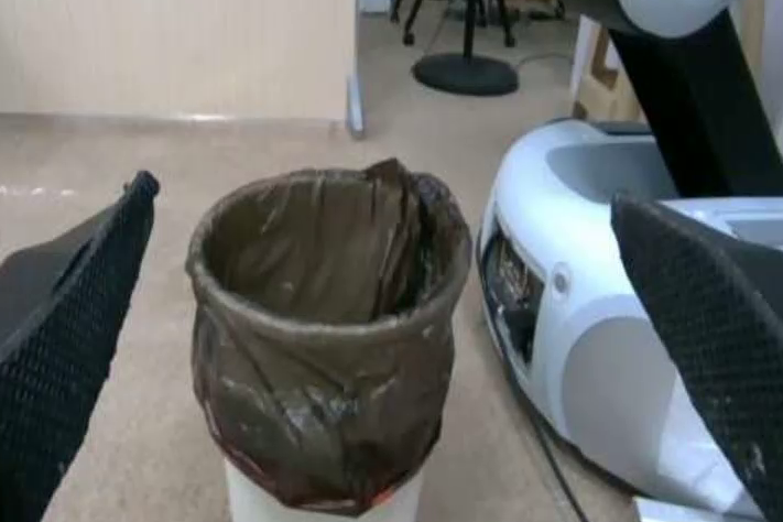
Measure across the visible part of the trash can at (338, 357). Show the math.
Physical span ≈ 22.9 cm
Edge pixels: (191, 360), (452, 355)
Span in pixels = √((452 - 191)² + (360 - 355)²) = 261 px
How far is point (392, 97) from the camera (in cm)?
185.6
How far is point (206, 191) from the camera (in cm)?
121.7
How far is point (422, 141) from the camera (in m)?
1.54
